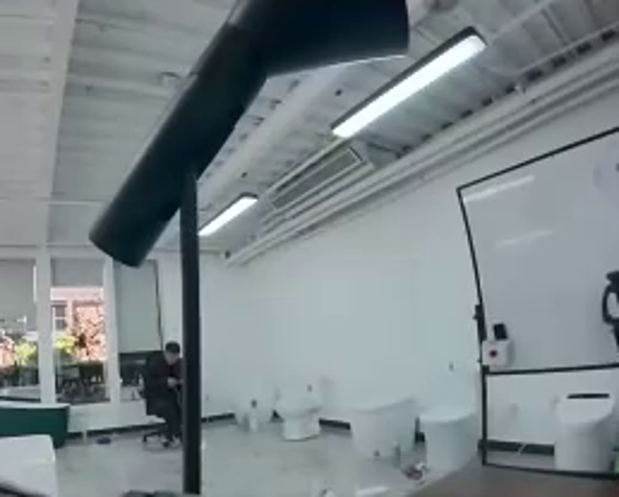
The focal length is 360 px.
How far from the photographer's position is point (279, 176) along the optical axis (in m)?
4.191

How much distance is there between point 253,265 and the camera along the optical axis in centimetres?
542.9

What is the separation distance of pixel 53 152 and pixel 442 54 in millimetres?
2821

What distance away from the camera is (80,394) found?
3.573 m

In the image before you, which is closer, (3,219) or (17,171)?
(17,171)

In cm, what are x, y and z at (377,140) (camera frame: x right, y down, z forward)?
(70.5, -106.6, 385.5)

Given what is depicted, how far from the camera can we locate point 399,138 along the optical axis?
12.766ft

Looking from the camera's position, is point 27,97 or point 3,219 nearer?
point 27,97

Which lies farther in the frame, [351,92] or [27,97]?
[351,92]

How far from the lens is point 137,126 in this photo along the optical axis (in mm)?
2753

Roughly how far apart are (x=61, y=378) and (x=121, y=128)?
3.110 meters

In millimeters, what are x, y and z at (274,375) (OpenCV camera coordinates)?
(-422, 1798, 5066)

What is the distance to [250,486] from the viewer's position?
96.49 inches

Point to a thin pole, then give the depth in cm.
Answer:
(188, 349), 19.3 cm

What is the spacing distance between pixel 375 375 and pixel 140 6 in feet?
12.720

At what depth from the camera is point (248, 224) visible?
5049mm

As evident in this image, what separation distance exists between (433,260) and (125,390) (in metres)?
3.792

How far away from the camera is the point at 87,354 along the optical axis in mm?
3771
